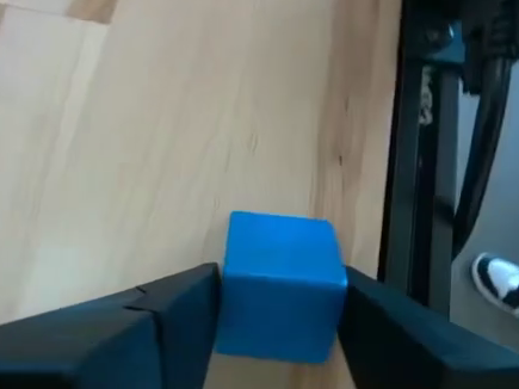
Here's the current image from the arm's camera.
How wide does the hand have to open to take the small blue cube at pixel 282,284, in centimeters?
2.7 centimeters
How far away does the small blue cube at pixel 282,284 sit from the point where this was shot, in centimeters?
8.3 centimeters
